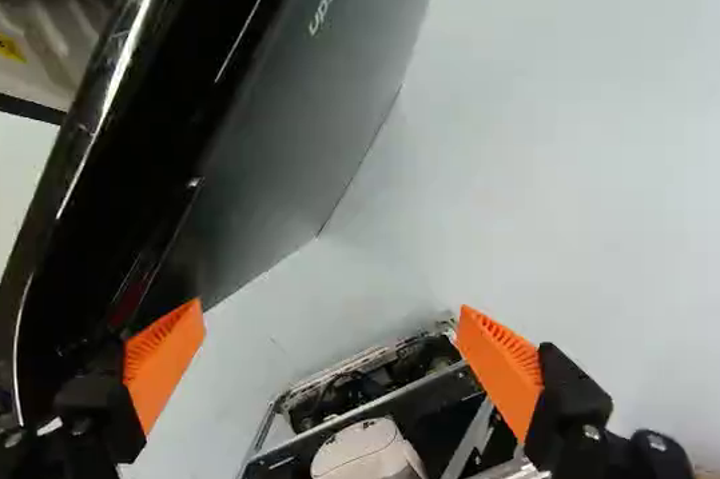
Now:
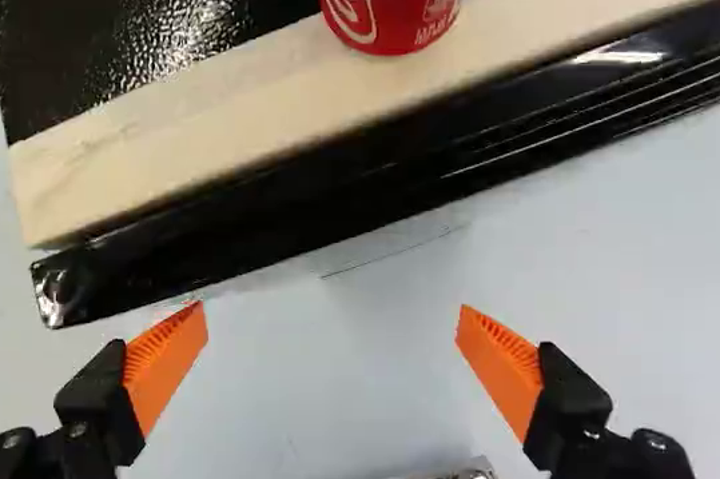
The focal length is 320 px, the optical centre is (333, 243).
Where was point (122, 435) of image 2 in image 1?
on the gripper
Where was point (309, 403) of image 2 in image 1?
[281, 303]
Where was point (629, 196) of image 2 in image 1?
[560, 17]
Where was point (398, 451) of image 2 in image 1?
[372, 325]
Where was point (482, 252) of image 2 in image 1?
[416, 117]
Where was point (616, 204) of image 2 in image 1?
[546, 29]
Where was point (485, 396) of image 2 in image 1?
[442, 257]
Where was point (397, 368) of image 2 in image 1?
[354, 252]
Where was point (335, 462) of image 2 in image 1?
[318, 347]
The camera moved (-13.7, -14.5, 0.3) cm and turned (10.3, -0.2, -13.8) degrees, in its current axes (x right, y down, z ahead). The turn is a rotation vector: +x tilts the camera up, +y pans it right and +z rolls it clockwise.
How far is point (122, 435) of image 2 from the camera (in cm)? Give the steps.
Same point in image 1: it moves with the camera, so can't triangulate
Depth by eye ≈ 11.3 cm
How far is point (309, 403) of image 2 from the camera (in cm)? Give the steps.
Same point in image 1: (281, 303)
Lens distortion: small
Without the rotation = (281, 303) rotated by (-10.3, 0.2, 13.8) degrees = (259, 350)
Parallax in y = 350 - 403 = -53 px
Pixels from centre = 350 - 243 = 107 px
Depth = (focal length * move down - pixels from centre * move ahead) / parallax = (320 * (-14.5) - 107 * 0.3) / (-53) = (-4640 - 32.1) / (-53) = -4672.1 / (-53) = 88.2 cm
